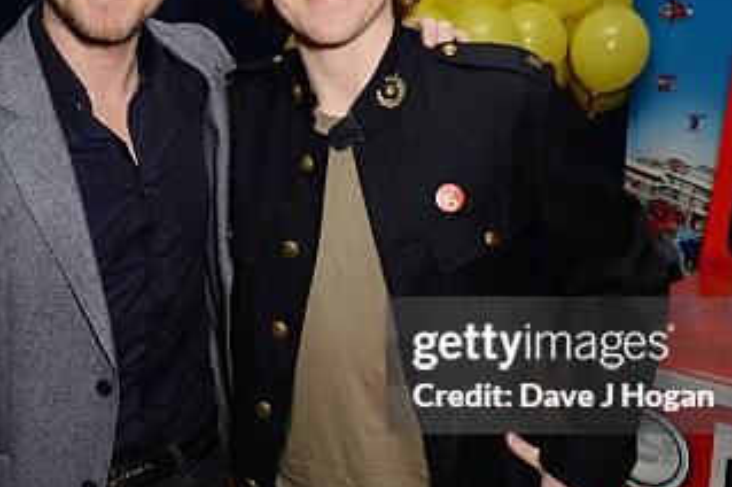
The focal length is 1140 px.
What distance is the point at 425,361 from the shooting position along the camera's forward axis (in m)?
1.38

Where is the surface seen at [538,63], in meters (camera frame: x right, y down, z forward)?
(0.21, -0.23, 1.45)

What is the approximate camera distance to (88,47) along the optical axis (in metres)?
1.39

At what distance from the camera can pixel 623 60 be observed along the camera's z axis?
285 cm

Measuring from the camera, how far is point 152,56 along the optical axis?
1.50 meters

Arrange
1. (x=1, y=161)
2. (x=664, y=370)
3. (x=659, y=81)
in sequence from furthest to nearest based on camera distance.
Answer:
(x=659, y=81), (x=664, y=370), (x=1, y=161)

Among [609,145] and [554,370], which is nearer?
[554,370]

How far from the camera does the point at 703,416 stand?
89.1 inches

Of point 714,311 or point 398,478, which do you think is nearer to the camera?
point 398,478

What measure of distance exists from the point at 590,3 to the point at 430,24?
149cm

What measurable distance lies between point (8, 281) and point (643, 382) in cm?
82

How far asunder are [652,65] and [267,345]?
2057 mm

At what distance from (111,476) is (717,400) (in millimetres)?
1268

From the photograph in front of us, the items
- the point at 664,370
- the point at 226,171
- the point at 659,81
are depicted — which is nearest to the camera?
the point at 226,171

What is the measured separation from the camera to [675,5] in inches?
123

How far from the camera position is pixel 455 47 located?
4.81 ft

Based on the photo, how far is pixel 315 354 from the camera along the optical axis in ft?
4.66

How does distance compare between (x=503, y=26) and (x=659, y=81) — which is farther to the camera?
(x=659, y=81)

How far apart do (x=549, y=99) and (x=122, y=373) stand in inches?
24.6

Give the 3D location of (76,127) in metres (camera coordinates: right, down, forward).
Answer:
(-0.35, -0.14, 1.36)

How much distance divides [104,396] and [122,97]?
15.0 inches

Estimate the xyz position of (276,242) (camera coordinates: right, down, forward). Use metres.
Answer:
(-0.11, 0.00, 1.43)

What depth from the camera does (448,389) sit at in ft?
4.65
